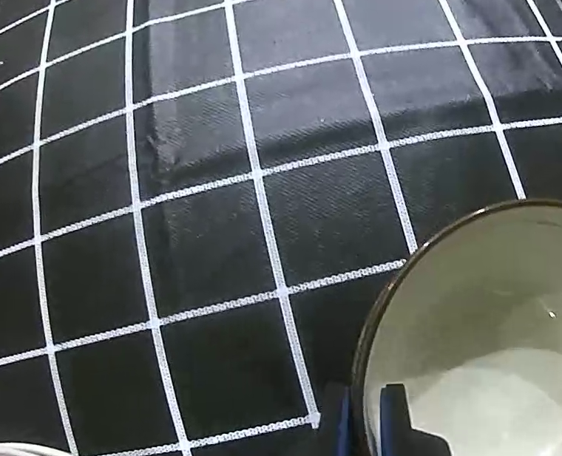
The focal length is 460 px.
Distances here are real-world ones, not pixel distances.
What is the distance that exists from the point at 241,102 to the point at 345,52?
46 mm

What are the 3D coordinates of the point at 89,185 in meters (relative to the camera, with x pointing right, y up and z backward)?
(-0.075, 0.017, -0.164)

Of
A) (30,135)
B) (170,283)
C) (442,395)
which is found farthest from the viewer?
(30,135)

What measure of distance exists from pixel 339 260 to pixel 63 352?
0.106 m

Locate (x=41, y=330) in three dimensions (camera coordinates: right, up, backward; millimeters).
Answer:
(-93, -35, -151)

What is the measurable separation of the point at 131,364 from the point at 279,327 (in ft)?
0.175

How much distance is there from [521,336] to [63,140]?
0.622 feet

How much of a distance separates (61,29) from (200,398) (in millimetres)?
183

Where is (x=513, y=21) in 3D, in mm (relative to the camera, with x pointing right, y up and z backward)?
(100, 98, -171)

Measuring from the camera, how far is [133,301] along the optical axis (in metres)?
0.151

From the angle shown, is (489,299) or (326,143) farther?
(326,143)

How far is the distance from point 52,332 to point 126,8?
0.476 feet

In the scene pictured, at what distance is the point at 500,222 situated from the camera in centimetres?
12.0

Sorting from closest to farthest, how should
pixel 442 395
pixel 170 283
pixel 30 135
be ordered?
pixel 442 395 → pixel 170 283 → pixel 30 135

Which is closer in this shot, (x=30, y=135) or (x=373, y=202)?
(x=373, y=202)

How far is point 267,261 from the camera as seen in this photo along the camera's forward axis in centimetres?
15.0

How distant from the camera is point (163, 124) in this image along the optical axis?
0.551ft

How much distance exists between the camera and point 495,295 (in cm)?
13.2

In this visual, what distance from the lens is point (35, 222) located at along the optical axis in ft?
0.535

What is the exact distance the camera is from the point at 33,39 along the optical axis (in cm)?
19.1

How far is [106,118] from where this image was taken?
17.2cm

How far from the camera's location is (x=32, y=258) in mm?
159

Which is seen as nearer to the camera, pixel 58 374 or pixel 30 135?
pixel 58 374
